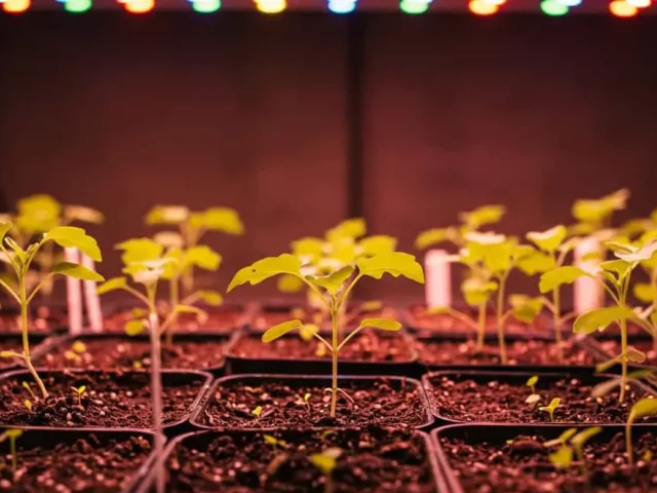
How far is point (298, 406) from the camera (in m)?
0.42
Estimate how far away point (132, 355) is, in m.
0.51
